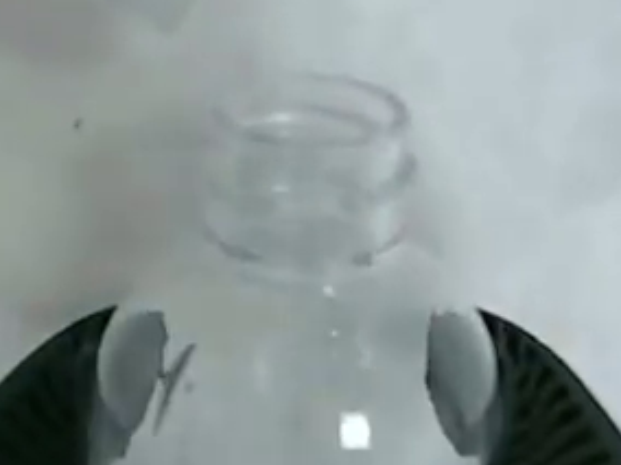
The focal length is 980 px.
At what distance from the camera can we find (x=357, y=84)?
120mm

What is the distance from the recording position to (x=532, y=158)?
123 mm

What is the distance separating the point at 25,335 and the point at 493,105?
2.66 inches

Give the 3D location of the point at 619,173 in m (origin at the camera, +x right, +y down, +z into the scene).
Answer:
(0.039, -0.007, 0.124)

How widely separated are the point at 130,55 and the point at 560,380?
0.064 meters

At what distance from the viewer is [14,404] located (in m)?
0.111

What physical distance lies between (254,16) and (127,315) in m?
0.042

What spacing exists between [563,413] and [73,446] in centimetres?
5.4

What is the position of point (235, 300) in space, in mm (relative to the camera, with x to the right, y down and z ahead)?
(-10, 9, 129)

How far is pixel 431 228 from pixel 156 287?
1.44 inches

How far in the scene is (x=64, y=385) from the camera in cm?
11.5

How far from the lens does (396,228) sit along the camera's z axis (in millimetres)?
126

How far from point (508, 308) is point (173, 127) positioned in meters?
0.050

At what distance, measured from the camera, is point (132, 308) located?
12.9 cm

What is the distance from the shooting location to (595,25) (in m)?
0.118

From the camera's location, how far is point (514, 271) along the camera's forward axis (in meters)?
0.128

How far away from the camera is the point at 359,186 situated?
0.124m

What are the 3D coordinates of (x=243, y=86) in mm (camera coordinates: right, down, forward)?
(-8, -18, 120)
